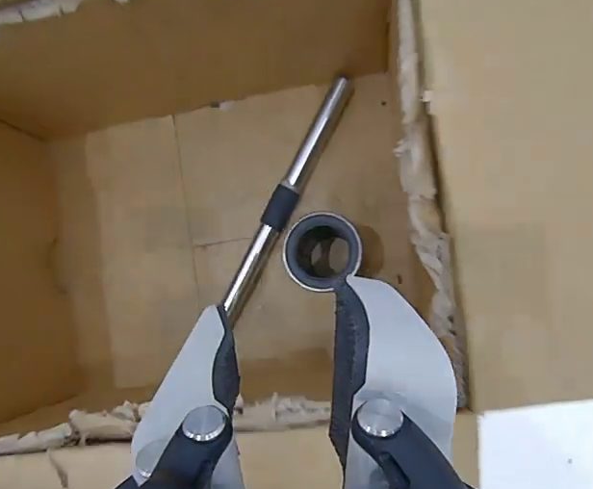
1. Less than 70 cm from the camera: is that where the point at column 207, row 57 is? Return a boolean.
True
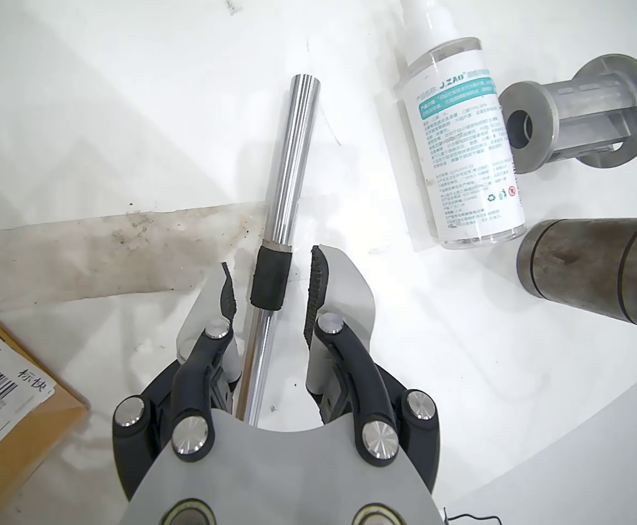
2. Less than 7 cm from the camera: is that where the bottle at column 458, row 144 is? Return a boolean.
False
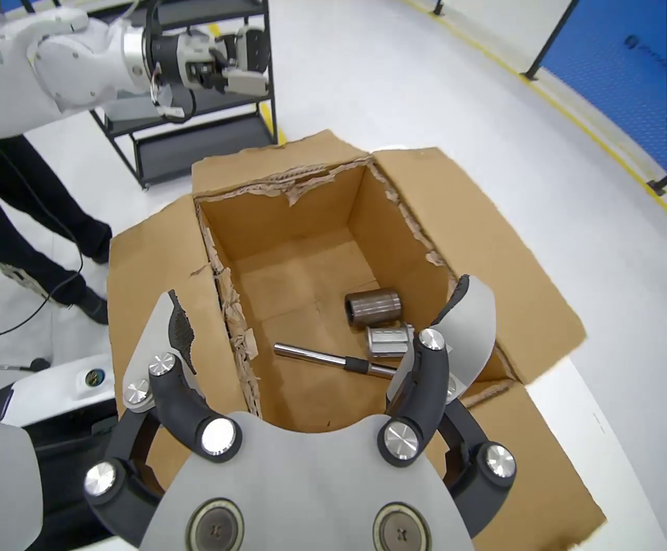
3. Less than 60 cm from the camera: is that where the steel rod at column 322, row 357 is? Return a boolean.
True
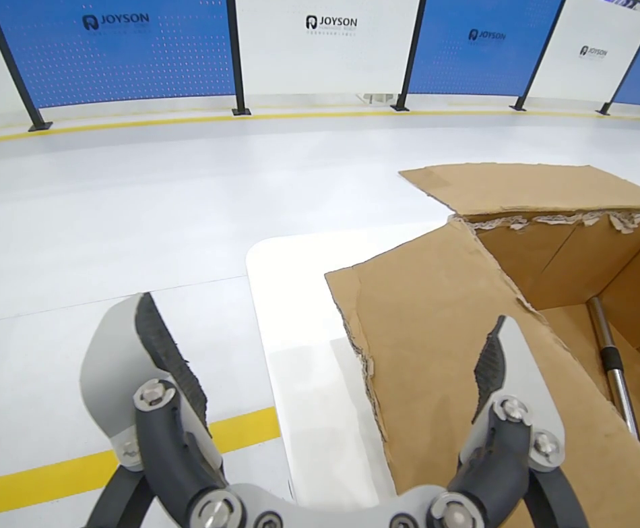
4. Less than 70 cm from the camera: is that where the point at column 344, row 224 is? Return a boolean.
False
